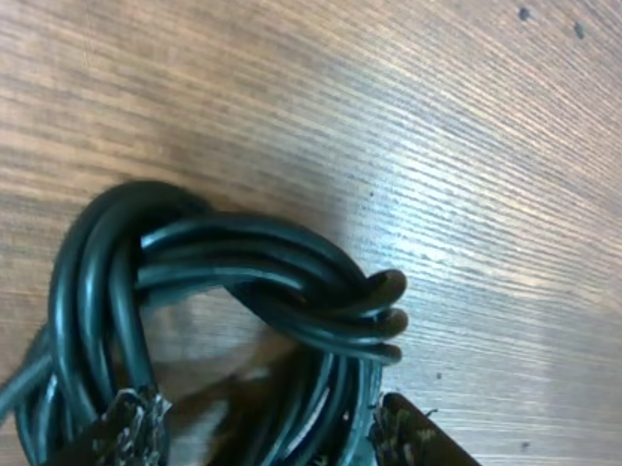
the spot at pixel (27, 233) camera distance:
11.2 cm
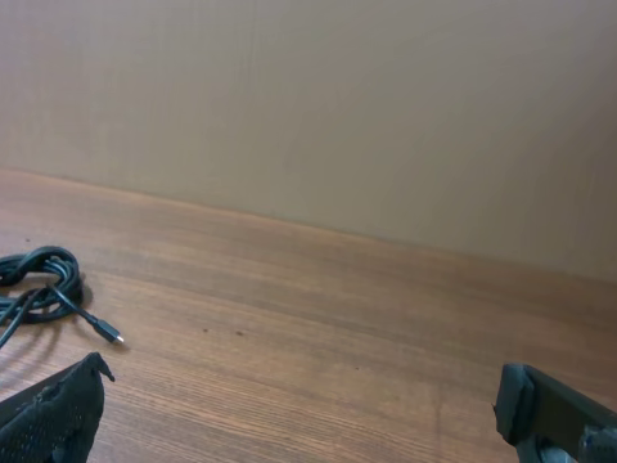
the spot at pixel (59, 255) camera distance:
43.7 cm
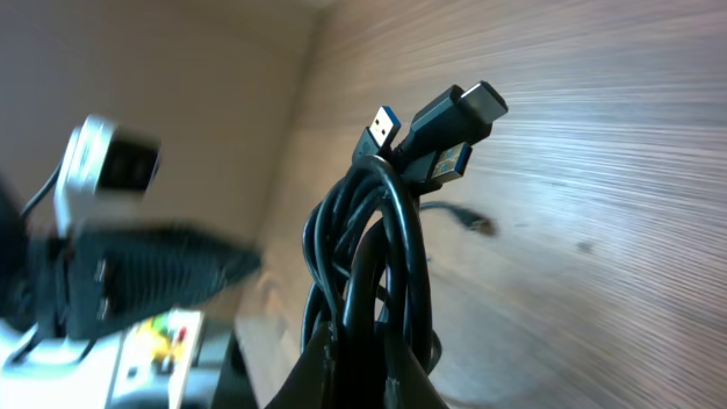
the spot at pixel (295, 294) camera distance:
65.0 cm
